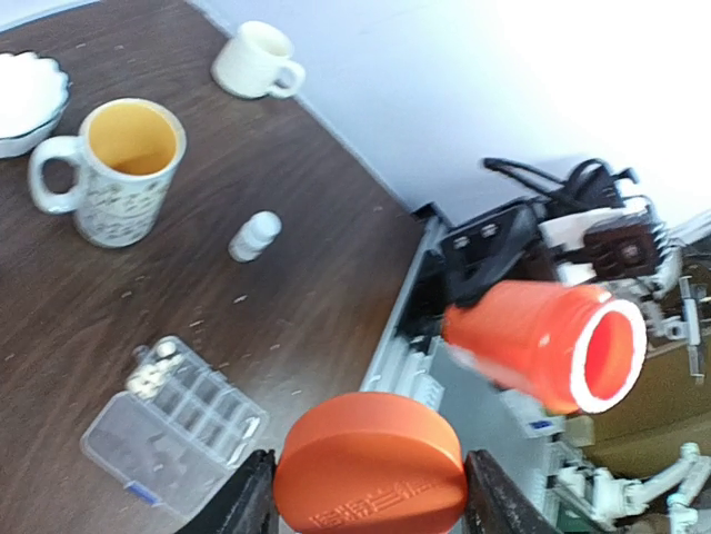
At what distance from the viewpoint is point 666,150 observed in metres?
0.479

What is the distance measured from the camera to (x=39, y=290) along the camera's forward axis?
24.9cm

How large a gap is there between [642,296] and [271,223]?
29.69 inches

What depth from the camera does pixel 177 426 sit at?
29.3cm

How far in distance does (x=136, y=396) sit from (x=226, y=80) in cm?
45.2

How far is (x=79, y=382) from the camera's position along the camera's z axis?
0.817ft

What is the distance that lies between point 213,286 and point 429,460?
1.133 feet

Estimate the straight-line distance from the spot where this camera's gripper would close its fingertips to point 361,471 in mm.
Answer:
14

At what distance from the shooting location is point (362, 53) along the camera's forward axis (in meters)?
0.575

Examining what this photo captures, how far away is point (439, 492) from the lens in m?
0.082

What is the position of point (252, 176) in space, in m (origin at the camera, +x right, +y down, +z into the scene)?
(-0.149, -0.134, 0.467)

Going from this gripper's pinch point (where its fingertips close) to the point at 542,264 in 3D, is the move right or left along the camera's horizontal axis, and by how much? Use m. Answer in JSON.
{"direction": "right", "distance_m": 0.113}

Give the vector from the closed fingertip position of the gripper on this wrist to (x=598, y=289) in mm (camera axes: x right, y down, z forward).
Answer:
(91, -48, 36)

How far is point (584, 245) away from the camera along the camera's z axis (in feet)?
0.676

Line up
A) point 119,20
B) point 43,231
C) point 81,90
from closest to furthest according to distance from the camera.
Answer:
point 43,231, point 81,90, point 119,20

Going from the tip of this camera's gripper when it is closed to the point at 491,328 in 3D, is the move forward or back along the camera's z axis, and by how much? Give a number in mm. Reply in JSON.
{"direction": "forward", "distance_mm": 69}

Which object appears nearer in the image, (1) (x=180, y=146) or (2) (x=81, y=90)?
(1) (x=180, y=146)

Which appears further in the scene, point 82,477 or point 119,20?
point 119,20

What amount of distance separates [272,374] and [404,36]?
0.551 meters

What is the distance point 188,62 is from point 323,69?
0.824ft

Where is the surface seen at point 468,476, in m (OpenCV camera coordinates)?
(0.027, 0.051, 0.085)

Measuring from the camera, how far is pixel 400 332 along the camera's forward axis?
53.6 cm

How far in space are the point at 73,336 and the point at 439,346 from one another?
1.623 ft

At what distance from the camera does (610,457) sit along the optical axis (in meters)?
2.024

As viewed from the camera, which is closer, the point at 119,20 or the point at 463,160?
the point at 119,20

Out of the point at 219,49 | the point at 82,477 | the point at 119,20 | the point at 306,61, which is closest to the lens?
the point at 82,477

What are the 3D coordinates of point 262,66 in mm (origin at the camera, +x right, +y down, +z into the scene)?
(-149, -307, 470)
